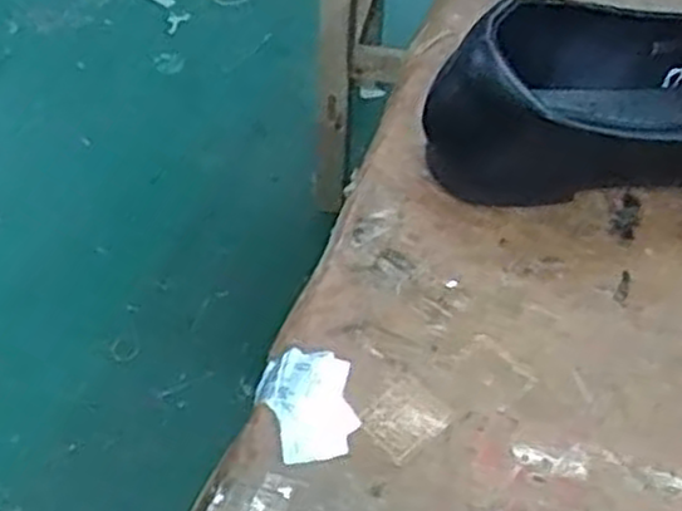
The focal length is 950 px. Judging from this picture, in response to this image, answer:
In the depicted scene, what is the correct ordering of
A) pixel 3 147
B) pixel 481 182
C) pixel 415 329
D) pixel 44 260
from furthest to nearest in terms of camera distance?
1. pixel 3 147
2. pixel 44 260
3. pixel 481 182
4. pixel 415 329

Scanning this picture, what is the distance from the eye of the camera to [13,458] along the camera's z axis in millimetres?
1088

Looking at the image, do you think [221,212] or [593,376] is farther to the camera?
[221,212]

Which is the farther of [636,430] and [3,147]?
[3,147]

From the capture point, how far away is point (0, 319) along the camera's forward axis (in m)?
1.205

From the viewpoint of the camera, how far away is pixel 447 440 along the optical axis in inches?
11.88

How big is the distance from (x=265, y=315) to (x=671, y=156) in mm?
877

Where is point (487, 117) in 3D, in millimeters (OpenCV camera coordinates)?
(52, -49, 334)

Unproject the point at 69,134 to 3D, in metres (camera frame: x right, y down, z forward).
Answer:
(-0.408, -0.182, 1.464)

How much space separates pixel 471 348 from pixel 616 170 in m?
0.089

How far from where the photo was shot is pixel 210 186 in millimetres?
1379

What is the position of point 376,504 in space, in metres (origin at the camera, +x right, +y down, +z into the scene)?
(0.011, 0.076, 0.288)

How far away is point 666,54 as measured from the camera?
38.5 cm

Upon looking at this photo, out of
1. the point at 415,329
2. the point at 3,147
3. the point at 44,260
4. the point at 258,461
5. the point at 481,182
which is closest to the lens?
the point at 258,461

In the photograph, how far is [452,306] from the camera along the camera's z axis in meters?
0.336

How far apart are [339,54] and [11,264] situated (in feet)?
1.722

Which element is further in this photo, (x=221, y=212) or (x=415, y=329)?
(x=221, y=212)

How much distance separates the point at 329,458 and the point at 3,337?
977 millimetres

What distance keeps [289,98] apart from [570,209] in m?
1.162

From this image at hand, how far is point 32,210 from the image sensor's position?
54.03 inches

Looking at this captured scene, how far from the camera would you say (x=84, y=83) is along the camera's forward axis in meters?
1.536

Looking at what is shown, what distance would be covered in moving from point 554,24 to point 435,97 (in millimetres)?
61

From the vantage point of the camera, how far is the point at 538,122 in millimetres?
323
